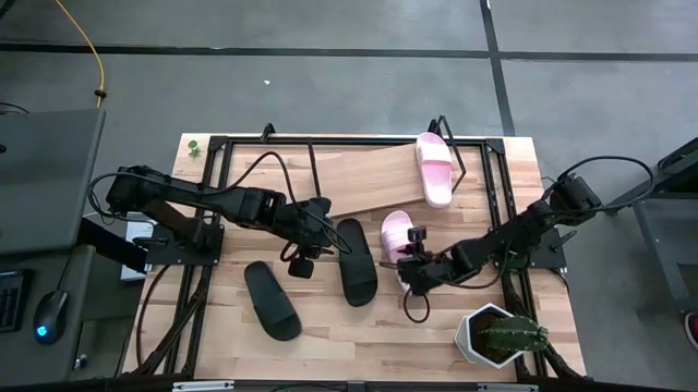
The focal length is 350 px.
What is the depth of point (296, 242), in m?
0.753
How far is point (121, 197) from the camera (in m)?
0.662
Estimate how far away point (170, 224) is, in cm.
81.4
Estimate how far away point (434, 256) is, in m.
0.854
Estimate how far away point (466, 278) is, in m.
0.760
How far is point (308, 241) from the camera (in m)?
0.729
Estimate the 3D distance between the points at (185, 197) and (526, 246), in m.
0.798
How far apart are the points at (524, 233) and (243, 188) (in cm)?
55.5
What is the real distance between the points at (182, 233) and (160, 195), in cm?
26.0
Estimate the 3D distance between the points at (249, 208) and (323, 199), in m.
0.195
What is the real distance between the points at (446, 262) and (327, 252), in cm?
27.4
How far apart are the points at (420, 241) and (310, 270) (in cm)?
30.5
